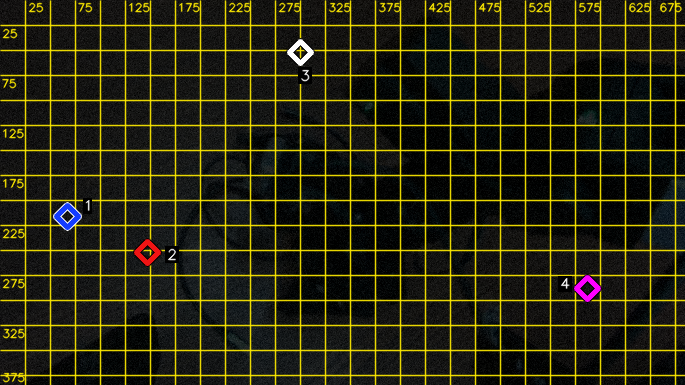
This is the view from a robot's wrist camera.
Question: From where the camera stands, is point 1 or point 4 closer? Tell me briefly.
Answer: Point 1, it seems.

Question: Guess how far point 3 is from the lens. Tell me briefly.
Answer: Depth: 53.7 centimetres.

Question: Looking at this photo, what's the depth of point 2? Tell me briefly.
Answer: Around 41.6 centimetres.

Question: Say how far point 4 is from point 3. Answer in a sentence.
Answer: I'd say 47.0 centimetres.

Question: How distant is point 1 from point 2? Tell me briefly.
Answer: Just about 8.7 centimetres.

